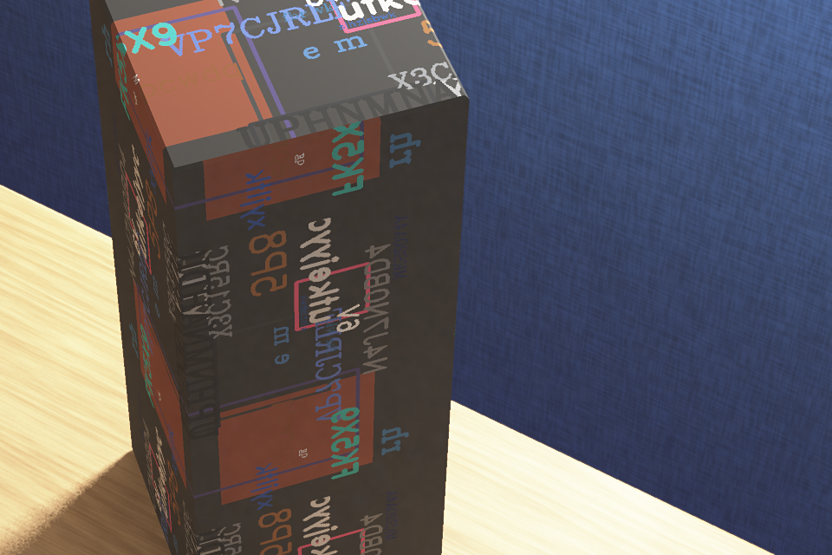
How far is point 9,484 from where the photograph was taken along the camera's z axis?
775mm

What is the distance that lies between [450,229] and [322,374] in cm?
5.5

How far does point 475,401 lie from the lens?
1.411 meters

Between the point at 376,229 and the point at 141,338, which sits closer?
the point at 376,229

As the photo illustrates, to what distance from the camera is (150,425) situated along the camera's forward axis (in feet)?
2.402

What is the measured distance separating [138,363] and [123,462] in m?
0.066

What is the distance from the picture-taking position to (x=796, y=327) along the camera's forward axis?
1.230 m

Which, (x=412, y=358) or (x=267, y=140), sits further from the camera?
(x=412, y=358)

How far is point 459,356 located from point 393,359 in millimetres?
719

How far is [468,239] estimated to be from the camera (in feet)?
4.319

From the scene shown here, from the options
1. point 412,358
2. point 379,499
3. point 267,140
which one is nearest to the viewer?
point 267,140

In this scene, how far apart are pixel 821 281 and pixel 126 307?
21.61 inches

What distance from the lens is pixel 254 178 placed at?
1.971ft

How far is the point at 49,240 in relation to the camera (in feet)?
2.743

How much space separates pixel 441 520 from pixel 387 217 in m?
0.138

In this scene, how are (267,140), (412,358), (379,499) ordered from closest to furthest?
(267,140) → (412,358) → (379,499)

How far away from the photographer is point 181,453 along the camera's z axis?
688 millimetres

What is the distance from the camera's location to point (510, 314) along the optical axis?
4.400ft

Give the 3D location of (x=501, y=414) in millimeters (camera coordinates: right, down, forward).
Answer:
(46, 74, 1407)

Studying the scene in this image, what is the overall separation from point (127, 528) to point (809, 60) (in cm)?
45.4

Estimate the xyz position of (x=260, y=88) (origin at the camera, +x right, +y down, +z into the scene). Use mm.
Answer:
(-36, -44, 606)

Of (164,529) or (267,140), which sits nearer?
(267,140)

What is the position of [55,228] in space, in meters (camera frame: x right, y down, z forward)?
(-0.115, -0.016, 0.839)
